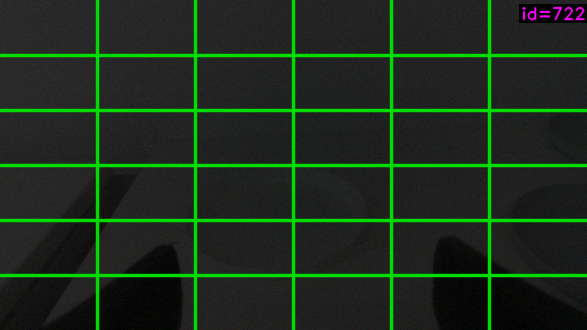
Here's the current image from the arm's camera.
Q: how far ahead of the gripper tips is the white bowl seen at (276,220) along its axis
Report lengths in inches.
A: ~11.1 inches
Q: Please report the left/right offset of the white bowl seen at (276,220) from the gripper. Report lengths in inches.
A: 0.9 inches left
